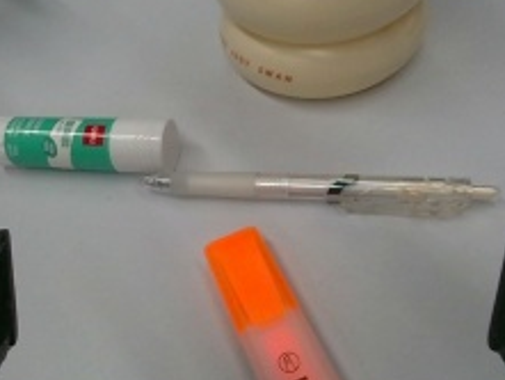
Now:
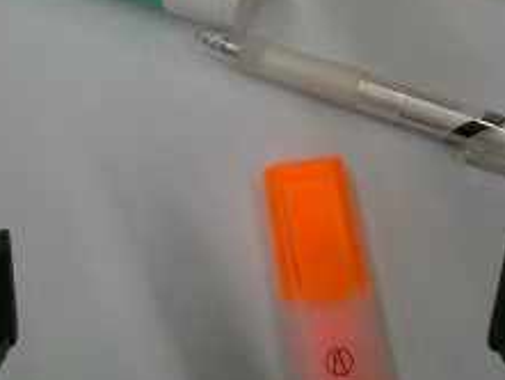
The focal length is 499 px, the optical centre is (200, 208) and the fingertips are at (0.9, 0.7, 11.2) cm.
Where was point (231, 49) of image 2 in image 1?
[165, 182]
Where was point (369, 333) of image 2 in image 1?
[305, 336]
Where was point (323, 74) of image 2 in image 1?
[230, 181]
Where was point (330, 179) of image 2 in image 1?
[249, 241]
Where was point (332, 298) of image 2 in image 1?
[272, 319]
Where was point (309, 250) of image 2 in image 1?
[246, 290]
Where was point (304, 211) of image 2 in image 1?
[236, 265]
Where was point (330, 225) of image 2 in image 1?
[257, 270]
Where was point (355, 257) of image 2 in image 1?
[281, 287]
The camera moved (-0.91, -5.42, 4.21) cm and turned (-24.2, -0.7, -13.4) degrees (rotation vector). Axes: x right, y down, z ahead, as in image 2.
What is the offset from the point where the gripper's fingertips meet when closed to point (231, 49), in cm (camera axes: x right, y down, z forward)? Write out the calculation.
Match in image 1: (165, 182)
Lens distortion: small
Without the rotation = (165, 182) rotated by (24.2, 0.7, 13.4) degrees = (202, -54)
Shift in y = -54 - 49 = -103 px
Pixels from centre = -54 - 208 = -262 px
Depth = (focal length × move down - pixels from centre × move ahead) / shift = (499 × (-5.42) - (-262) × 4.21) / (-103) = (-2704.58 - (-1103.02)) / (-103) = -1601.56 / (-103) = 15.5 cm
Right of the camera = (x - centre x) × depth / focal length = (231 - 200) × 15.5 / 499 = 1.0 cm
Down from the camera = (y - centre y) × depth / focal length = (49 - 208) × 15.5 / 499 = -4.9 cm
From the fingertips = (right, down, depth) - fingertips = (1.0, -4.9, 15.5) - (0.9, 0.7, 11.2) = (0.1, -5.6, 4.3) cm
Between the fingers? no
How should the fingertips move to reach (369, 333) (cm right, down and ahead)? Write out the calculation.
Match in image 1: (305, 336)
Lens distortion: small
Without the rotation = (305, 336) rotated by (24.2, 0.7, 13.4) degrees = (301, 145)
Shift in y = 145 - 333 = -188 px
Pixels from centre = 145 - 208 = -63 px
Depth = (focal length × move down - pixels from centre × move ahead) / shift = (499 × (-5.42) - (-63) × 4.21) / (-188) = (-2704.58 - (-265.23)) / (-188) = -2439.35 / (-188) = 13.0 cm
Right of the camera = (x - centre x) × depth / focal length = (369 - 200) × 13.0 / 499 = 4.4 cm
Down from the camera = (y - centre y) × depth / focal length = (333 - 208) × 13.0 / 499 = 3.3 cm
From the fingertips = (right, down, depth) - fingertips = (4.4, 3.3, 13.0) - (0.9, 0.7, 11.2) = (3.5, 2.6, 1.8) cm
Between the fingers? no
